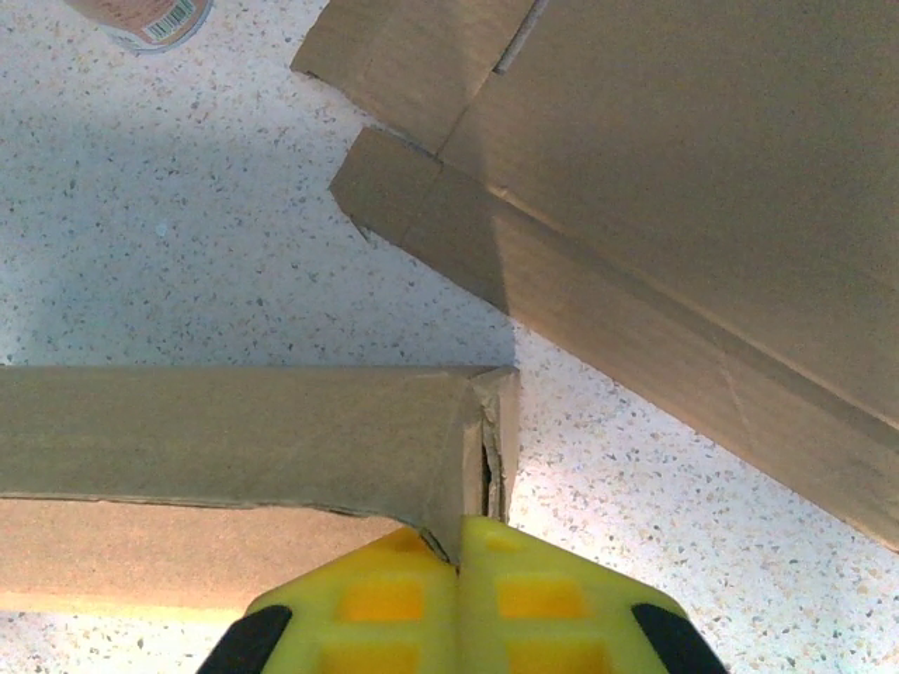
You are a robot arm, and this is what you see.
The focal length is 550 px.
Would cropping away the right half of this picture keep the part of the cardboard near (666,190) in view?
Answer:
No
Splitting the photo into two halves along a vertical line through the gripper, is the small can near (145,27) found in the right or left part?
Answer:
Left
